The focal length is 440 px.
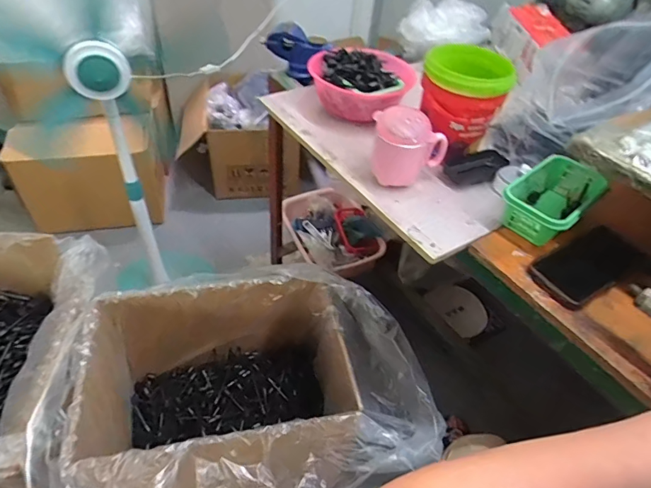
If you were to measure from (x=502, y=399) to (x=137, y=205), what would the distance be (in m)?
1.01

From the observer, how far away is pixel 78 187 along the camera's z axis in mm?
1416

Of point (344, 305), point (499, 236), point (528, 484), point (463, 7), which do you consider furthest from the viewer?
point (463, 7)

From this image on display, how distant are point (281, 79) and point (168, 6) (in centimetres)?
116.5

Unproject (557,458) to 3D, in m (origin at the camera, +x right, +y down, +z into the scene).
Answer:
(0.148, 0.137, 0.283)

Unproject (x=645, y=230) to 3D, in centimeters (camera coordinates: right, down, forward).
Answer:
(44.8, -1.8, 62.2)

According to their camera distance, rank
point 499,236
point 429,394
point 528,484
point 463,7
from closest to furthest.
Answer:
point 528,484 → point 499,236 → point 429,394 → point 463,7

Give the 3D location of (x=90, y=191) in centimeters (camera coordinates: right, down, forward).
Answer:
(-75.2, -16.9, 142.4)

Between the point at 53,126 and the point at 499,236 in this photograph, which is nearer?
the point at 499,236

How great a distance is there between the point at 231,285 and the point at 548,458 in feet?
2.19

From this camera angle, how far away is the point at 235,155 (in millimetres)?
1703

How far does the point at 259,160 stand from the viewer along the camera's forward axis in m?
1.73

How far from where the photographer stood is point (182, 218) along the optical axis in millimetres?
1628

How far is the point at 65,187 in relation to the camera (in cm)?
141.2

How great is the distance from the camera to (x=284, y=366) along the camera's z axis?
100.8cm

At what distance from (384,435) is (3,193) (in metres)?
1.87

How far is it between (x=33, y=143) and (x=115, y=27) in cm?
47.2

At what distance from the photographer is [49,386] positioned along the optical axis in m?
0.70

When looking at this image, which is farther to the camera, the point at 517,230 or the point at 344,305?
the point at 344,305

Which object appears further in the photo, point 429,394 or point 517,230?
point 429,394

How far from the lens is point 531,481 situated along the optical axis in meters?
0.28

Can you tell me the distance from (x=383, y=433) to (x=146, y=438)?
49.9 cm

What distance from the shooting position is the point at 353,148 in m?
0.75
